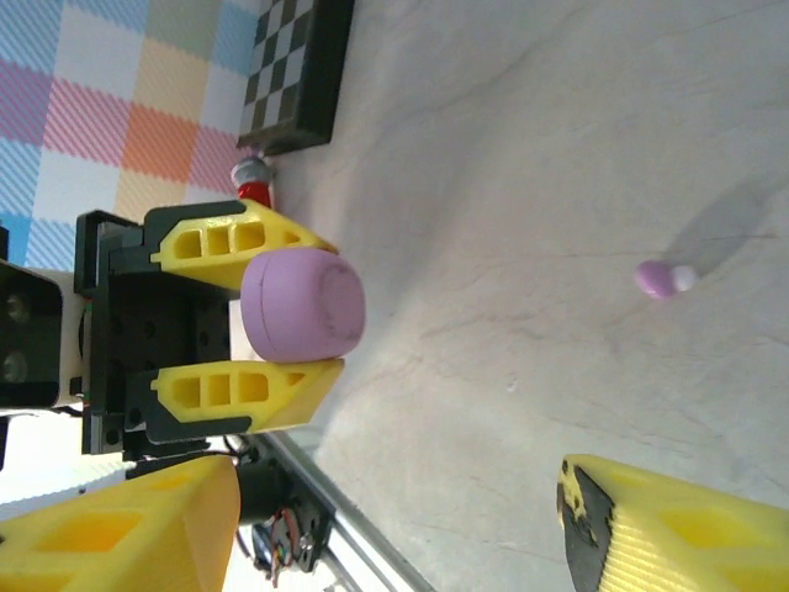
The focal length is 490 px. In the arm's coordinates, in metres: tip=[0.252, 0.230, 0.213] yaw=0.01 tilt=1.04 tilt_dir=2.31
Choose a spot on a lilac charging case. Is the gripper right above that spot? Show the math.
Lilac charging case: at (302, 296)
Going straight down, the gripper lands at: (729, 439)
Offset right in the image ≈ -0.057 m
Offset up in the image ≈ 0.050 m
Image right, in the arm's axes = (cos(yaw), sin(yaw)) = (cos(0.01), sin(0.01)) = (1.000, 0.010)
Image up, in the arm's axes = (-sin(yaw), cos(yaw)) = (-0.010, 1.000)
Move = offset right * image right + offset up * image up = -0.057 * (1.000, 0.010) + 0.050 * (-0.010, 1.000) = (-0.058, 0.049) m
Target = tip + move = (0.252, 0.230) + (-0.058, 0.049) = (0.194, 0.279) m
Distance to move = sqrt((-0.058)^2 + 0.049^2) = 0.076 m
Lined up (within 0.02 m)? 0.076 >= 0.02, so no
